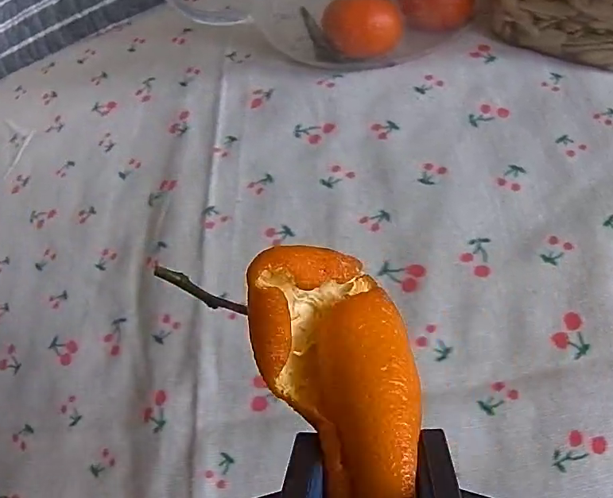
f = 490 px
point (24, 122) depth value	0.34 m.
range to point (222, 260)	0.25 m.
camera depth of point (24, 6)	0.37 m.
additional distance point (13, 368) beyond point (514, 274)	0.05 m.
